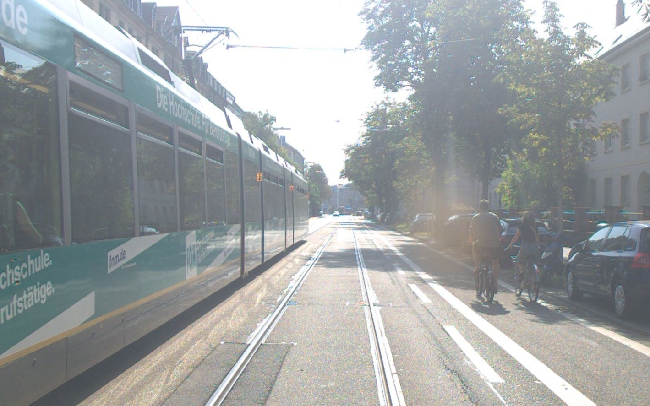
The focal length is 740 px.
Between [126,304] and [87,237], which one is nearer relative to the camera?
[87,237]

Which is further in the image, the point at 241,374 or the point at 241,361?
the point at 241,361

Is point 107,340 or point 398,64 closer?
point 107,340

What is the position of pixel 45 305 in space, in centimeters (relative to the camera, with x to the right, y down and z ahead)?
(-188, 66, 510)

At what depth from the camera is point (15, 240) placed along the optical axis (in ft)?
16.5

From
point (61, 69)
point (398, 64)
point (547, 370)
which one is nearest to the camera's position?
point (61, 69)

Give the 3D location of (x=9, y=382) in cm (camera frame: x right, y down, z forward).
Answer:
(-190, 103, 457)

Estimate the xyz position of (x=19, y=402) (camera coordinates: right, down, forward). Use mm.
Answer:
(-1868, 1163, 4631)

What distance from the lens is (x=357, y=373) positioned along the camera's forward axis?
7.33 m

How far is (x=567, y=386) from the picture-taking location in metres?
6.59

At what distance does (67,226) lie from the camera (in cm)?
650

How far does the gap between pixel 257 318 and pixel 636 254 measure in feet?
19.2

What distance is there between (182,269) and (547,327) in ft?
17.3

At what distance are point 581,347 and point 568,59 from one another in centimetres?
1034

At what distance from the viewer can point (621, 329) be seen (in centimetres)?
1084

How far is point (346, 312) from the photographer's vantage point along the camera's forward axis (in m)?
11.6

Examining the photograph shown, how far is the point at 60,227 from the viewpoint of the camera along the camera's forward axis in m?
5.52

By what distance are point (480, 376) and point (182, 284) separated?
400cm

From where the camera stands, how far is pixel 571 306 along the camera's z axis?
44.2 feet

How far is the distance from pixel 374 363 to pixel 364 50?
34.8 metres

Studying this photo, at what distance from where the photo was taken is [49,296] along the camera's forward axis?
5.10m

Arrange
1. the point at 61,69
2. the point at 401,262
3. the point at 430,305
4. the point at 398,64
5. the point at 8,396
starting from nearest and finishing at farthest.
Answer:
the point at 8,396 → the point at 61,69 → the point at 430,305 → the point at 401,262 → the point at 398,64

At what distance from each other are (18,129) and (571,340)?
7683mm
